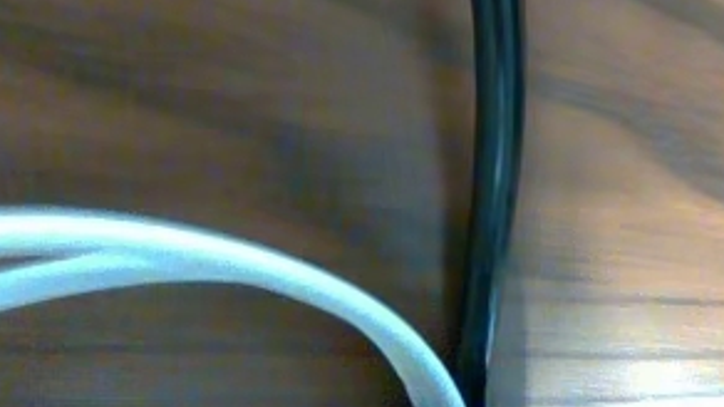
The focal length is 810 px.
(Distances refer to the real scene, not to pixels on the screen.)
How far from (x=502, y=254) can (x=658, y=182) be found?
0.022 metres

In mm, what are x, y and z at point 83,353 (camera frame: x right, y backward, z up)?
(-25, -79, -14)

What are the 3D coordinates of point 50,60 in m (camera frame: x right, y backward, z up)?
(-0.025, -0.068, 0.012)

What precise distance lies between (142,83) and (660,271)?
2.59 inches

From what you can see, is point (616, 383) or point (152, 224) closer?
point (152, 224)

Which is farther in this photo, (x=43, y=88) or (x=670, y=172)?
(x=670, y=172)

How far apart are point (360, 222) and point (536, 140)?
21 millimetres

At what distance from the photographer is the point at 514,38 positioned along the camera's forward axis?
79mm

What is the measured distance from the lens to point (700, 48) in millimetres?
88

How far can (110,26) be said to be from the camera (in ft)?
0.225

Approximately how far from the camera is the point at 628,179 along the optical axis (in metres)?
0.092

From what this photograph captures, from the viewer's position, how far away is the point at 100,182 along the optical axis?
0.073 meters

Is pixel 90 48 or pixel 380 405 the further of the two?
pixel 380 405

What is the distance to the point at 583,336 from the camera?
0.099 metres

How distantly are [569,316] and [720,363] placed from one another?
0.030 meters

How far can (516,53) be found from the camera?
0.080m

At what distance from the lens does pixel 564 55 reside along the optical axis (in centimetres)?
8.3

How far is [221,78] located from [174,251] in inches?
0.67

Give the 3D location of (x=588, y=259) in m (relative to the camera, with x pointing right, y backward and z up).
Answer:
(0.027, -0.095, -0.007)

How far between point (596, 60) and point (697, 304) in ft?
0.132

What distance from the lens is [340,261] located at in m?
0.084
